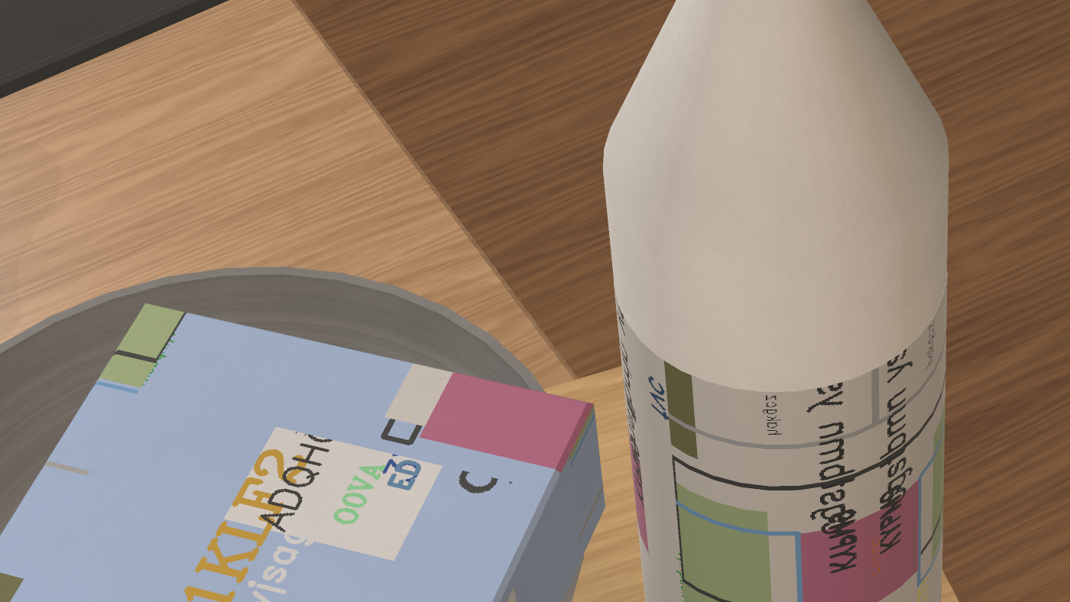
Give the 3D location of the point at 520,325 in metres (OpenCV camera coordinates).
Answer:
(-0.004, 0.007, 0.886)

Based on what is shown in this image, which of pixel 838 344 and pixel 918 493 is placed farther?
pixel 918 493

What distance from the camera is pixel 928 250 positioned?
0.65m

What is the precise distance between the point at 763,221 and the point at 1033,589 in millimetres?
1277

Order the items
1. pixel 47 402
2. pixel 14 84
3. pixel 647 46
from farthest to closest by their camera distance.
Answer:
pixel 647 46 → pixel 14 84 → pixel 47 402

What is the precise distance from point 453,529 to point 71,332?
40.2 cm

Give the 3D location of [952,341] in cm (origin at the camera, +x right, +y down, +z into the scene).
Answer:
(28.2, 2.8, 200.8)

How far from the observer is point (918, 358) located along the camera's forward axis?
668 mm

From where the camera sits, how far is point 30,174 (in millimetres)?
951

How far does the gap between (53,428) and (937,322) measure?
28.1cm

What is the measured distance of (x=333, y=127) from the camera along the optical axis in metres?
0.95

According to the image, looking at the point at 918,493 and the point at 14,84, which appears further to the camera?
the point at 14,84

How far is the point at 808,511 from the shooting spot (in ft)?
2.25

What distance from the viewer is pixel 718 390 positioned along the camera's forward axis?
0.66 m

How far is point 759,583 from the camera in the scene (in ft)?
2.31

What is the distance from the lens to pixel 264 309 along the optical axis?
841 millimetres

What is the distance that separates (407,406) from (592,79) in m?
1.77

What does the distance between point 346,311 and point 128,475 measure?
0.37m

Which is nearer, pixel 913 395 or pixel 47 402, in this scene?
pixel 913 395

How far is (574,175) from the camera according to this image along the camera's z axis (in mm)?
2153

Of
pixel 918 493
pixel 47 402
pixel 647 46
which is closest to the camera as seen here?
pixel 918 493

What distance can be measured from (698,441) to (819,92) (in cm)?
10.0

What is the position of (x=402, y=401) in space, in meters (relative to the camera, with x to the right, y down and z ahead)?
(-0.021, 0.016, 0.468)
